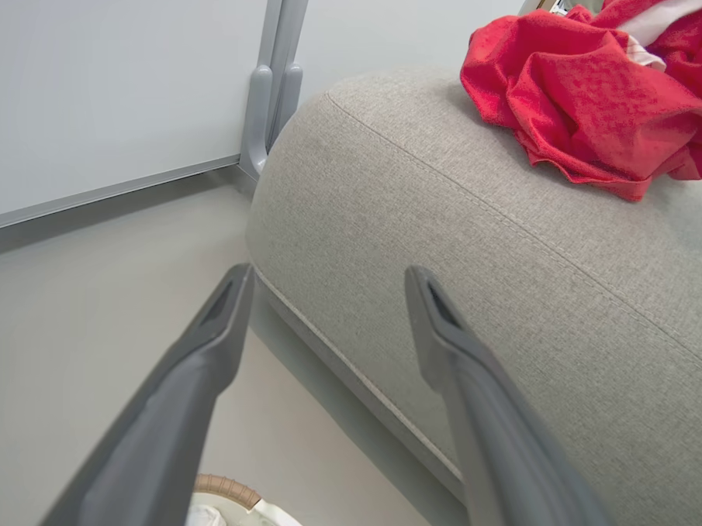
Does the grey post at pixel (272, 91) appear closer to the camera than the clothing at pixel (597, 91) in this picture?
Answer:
no
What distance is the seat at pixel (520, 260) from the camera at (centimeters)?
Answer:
27.7 centimeters.
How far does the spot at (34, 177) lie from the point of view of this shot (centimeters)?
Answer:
I'd estimate 41.3 centimeters.
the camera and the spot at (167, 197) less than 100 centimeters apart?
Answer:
yes
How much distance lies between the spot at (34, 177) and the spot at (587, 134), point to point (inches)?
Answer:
Roughly 22.2 inches in a straight line.
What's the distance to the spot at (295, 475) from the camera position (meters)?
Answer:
That's 0.411 meters.
